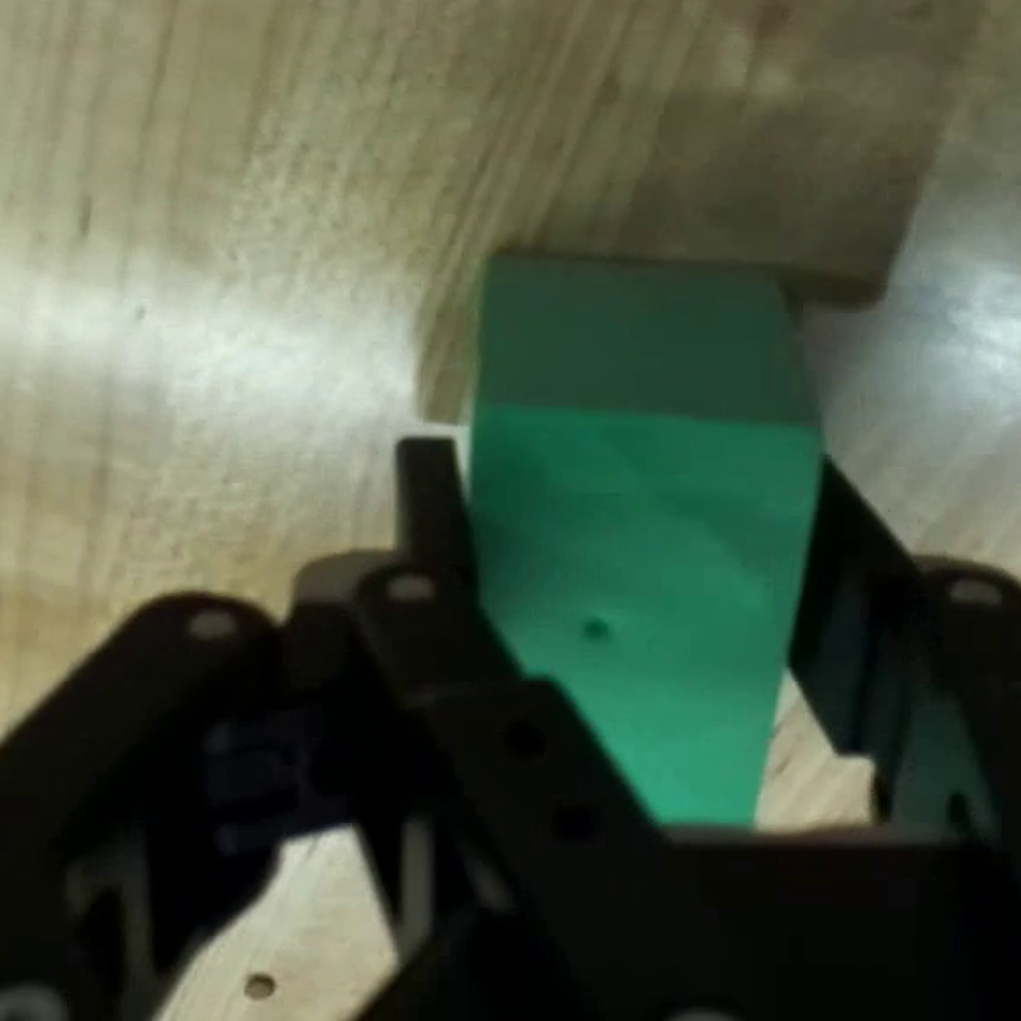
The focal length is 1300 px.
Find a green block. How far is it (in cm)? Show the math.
Location: (636, 551)
Edge pixels: (470, 528), (807, 552)
Size in pixels = √((807 − 470)² + (552 − 528)²) = 338 px
Real size ≈ 3.6 cm
Distance from the camera = focal length × real size ÷ size in pixels = 1300 × 3.6 ÷ 338 = 13.8 cm
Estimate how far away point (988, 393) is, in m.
0.175
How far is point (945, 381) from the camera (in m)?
0.175
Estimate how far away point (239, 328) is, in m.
0.182
